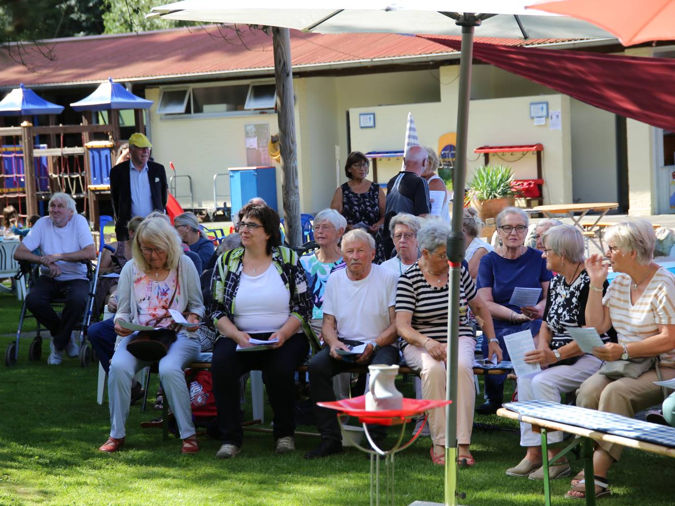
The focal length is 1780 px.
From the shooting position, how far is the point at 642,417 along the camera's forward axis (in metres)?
10.3

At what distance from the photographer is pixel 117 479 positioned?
32.2 feet

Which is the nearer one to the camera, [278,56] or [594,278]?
[594,278]

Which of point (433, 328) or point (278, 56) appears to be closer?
point (433, 328)

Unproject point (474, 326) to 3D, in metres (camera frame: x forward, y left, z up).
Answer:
(10.92, -0.84, -0.45)

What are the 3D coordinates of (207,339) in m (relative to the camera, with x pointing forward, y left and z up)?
(12.00, 0.87, -0.58)

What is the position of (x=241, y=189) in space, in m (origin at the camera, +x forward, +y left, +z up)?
(38.30, 2.06, 1.38)

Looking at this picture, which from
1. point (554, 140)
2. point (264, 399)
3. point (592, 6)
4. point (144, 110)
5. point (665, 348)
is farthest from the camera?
point (144, 110)

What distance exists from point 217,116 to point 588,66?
31.5m

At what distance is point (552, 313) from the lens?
33.0 ft

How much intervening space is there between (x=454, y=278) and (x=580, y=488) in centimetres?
170

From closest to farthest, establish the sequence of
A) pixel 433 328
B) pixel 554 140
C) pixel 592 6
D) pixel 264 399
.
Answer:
pixel 592 6 < pixel 433 328 < pixel 264 399 < pixel 554 140

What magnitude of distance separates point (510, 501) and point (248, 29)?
3576 centimetres

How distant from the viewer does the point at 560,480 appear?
926 cm

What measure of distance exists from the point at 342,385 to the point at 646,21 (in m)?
5.46

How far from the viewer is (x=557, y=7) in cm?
556

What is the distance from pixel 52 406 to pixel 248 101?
27.7m

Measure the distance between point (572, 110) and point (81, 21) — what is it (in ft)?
112

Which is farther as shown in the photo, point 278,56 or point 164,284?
point 278,56

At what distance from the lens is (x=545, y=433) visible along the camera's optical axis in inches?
316

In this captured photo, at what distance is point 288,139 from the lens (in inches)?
657

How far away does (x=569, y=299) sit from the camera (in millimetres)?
9912

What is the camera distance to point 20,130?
37.4 m
